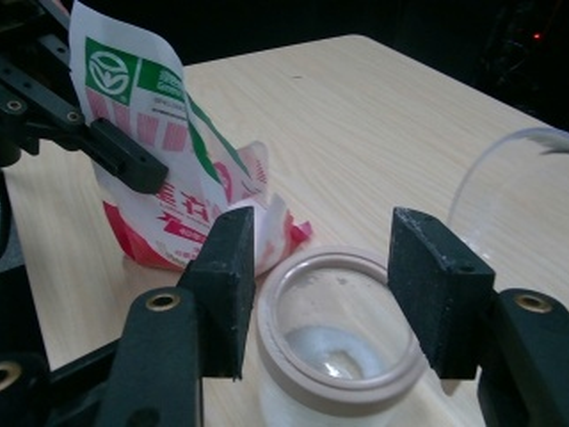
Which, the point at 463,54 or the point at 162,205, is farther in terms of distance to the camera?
the point at 463,54

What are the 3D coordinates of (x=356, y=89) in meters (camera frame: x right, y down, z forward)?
(0.102, -0.175, 0.545)

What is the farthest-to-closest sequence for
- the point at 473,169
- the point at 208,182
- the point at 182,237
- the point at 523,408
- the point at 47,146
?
the point at 47,146
the point at 182,237
the point at 208,182
the point at 473,169
the point at 523,408

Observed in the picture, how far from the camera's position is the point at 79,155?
15.68 inches

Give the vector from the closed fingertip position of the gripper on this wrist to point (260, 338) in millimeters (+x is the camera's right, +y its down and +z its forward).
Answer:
(-20, 47, 52)

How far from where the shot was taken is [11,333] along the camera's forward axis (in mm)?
351

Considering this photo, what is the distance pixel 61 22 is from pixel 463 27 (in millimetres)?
1562

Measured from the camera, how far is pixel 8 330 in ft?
1.156

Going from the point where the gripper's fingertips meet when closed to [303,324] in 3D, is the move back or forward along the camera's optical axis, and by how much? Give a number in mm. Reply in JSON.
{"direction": "forward", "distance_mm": 78}

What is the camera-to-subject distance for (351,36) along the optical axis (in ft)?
2.294

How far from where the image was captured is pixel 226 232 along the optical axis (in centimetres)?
8.7

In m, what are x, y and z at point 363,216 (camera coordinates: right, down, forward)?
(0.073, 0.003, 0.354)

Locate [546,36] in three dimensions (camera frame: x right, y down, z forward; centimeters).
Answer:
(114.9, -77.5, 166.2)

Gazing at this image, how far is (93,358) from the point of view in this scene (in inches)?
2.54

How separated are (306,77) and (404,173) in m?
0.242

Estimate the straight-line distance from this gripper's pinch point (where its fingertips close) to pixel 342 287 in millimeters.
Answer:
99

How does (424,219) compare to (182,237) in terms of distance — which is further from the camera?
(182,237)

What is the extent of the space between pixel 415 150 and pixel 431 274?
15.33 inches

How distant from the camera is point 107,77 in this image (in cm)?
15.7

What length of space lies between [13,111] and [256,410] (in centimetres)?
20.0

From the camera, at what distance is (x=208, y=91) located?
51.5 cm

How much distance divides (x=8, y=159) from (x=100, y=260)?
101 mm

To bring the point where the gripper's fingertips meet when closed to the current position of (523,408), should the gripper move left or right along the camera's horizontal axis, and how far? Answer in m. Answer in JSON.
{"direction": "right", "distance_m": 0.029}

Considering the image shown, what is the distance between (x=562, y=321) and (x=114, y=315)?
267 mm

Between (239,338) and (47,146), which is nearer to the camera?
(239,338)

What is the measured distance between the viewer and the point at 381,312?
0.196 m

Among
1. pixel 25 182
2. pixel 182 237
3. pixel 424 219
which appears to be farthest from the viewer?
pixel 25 182
